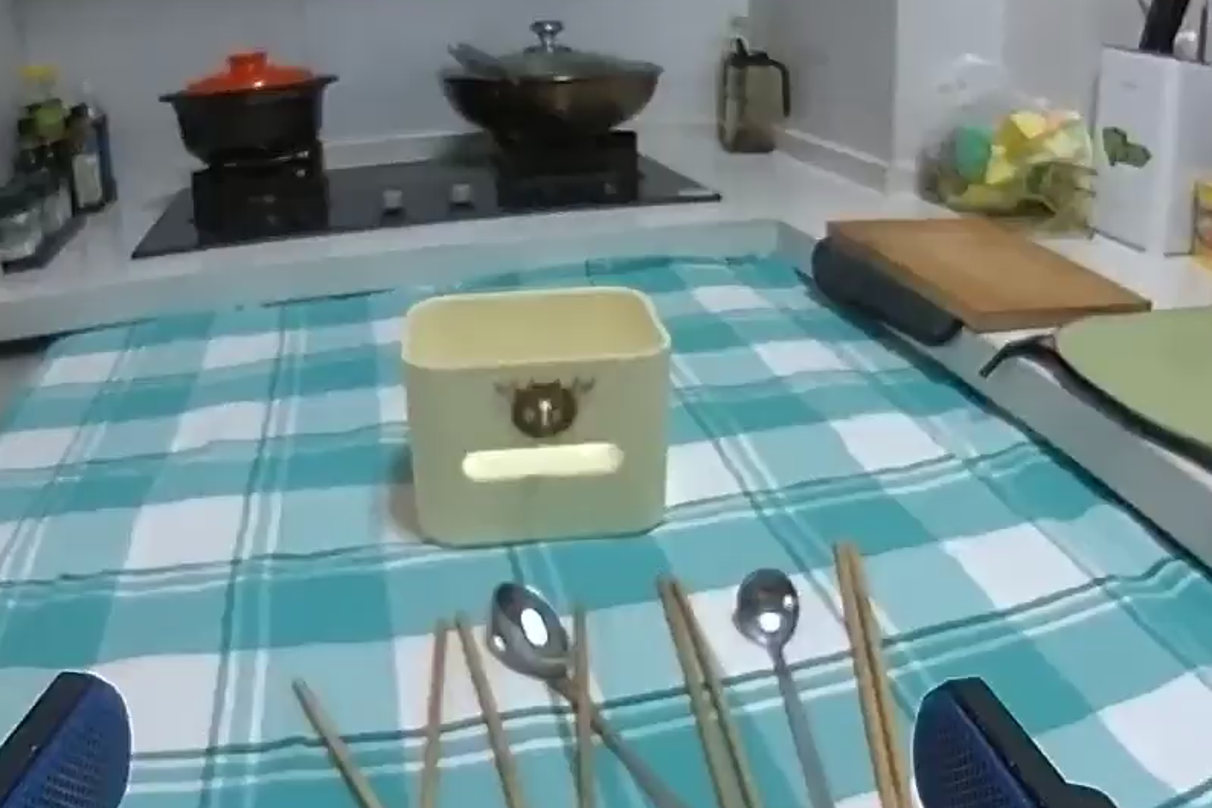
Along the image's vertical axis, the large spoon near (526, 634) is displaced from the cream utensil box near (535, 401) in this direction: down.
Relative to the small spoon near (764, 601), the large spoon near (526, 634) is, in the camera's directions, 128 millimetres to the left, 13 millimetres down and 12 millimetres back.
With respect to the cream utensil box near (535, 401), the small spoon near (764, 601) is positioned to the right in the frame.
